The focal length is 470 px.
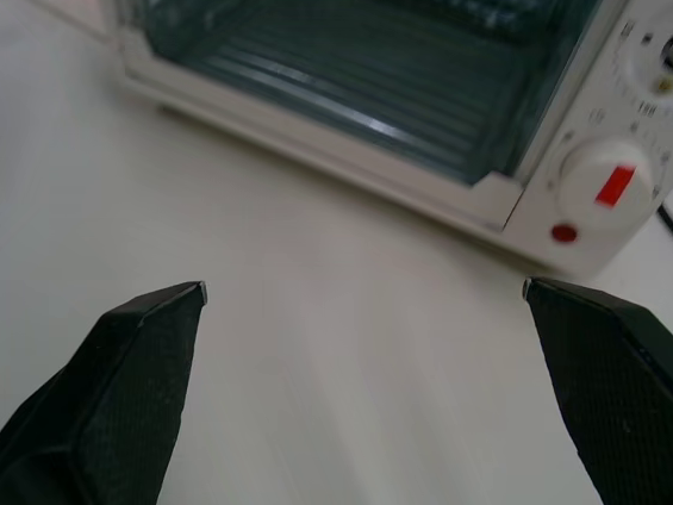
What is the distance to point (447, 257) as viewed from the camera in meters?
0.264

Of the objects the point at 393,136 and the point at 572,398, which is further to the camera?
the point at 393,136

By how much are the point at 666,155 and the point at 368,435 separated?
167mm

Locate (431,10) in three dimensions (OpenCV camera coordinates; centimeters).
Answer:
(7.8, -20.0, 38.7)

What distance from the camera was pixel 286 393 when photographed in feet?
0.669

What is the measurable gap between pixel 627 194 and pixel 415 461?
0.143m

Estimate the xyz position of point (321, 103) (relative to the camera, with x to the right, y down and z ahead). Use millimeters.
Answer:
(-10, -93, 294)

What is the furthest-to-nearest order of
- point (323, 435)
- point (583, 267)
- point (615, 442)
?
1. point (583, 267)
2. point (323, 435)
3. point (615, 442)

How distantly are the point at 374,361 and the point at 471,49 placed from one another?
26.9 centimetres

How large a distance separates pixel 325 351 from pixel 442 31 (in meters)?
0.290

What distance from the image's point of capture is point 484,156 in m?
0.272

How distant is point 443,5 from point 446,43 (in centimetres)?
4.1

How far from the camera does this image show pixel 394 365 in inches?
8.53

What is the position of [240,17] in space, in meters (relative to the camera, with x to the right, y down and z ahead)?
(-0.070, -0.172, 0.345)

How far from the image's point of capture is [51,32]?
40.5 centimetres

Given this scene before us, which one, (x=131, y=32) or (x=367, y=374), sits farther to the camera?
(x=131, y=32)

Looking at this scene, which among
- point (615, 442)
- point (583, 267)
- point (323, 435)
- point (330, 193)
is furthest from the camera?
point (330, 193)

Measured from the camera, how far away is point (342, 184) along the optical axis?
298mm

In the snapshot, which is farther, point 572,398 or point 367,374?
point 367,374

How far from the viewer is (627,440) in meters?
0.067

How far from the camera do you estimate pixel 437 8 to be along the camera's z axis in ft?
1.262

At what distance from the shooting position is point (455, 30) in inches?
14.99
